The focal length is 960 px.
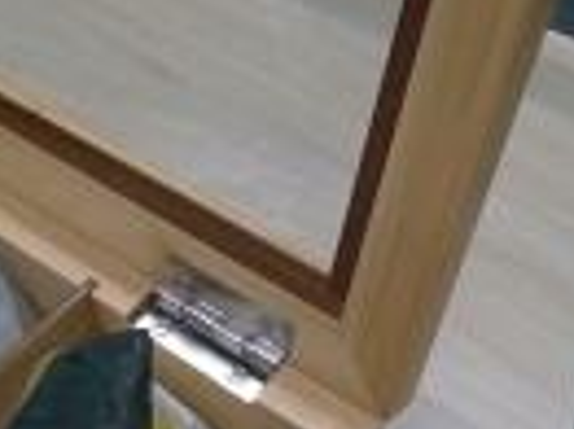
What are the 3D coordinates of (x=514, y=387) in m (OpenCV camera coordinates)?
(0.072, 0.055, 0.297)

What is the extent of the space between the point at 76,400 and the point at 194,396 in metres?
0.142

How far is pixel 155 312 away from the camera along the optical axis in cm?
23.0

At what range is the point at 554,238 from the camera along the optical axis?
0.340 meters

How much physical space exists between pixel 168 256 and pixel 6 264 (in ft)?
0.164

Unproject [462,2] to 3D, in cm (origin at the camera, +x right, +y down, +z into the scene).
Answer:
(3.0, -3.6, 16.8)

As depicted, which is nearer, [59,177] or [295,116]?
[295,116]

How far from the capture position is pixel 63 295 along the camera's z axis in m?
0.241

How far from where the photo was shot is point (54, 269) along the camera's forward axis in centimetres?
23.9

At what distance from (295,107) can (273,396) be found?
65 mm

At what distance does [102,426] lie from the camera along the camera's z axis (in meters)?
0.080

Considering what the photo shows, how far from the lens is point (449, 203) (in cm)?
18.2

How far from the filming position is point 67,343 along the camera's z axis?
0.232 metres

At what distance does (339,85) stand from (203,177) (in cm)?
4.4

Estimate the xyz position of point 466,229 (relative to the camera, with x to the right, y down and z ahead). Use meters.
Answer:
(0.036, 0.003, 0.191)

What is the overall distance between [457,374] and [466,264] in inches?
1.82

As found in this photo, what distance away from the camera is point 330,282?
0.674 ft

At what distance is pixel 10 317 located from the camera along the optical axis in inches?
9.77
